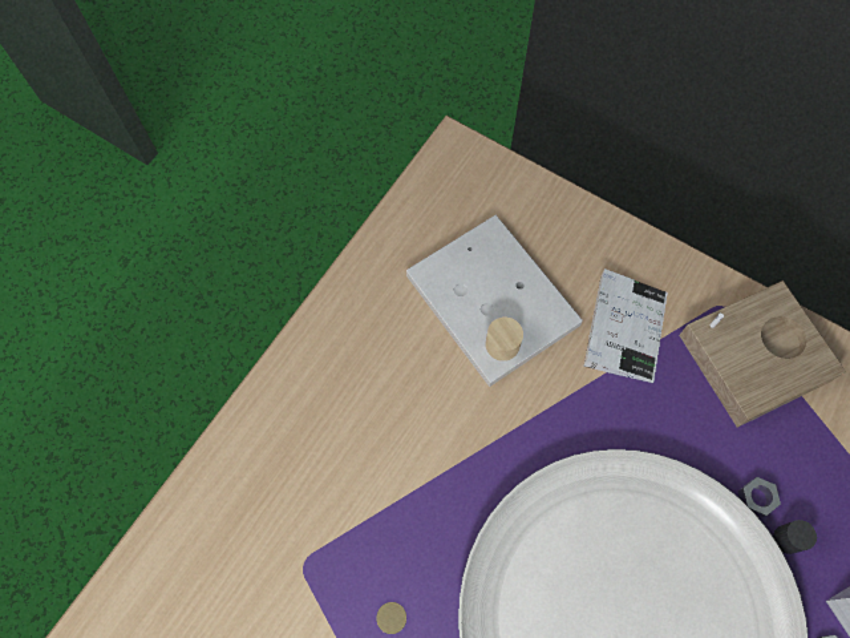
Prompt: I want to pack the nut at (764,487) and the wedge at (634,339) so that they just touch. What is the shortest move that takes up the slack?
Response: 4.2 inches

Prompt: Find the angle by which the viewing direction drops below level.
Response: 68 deg

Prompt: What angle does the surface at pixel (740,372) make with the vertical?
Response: 90 deg

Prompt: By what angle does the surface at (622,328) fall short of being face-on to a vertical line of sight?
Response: 16 deg

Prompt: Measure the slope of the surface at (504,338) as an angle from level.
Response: 0 deg

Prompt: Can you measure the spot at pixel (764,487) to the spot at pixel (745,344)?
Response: 4.5 inches

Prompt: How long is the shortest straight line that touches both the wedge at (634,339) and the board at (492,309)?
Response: 0.4 inches

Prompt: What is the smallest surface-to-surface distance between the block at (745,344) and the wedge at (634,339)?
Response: 0.6 inches

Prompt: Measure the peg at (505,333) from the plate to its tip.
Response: 1.0 inches

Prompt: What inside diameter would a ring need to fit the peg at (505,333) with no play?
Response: 1.1 inches

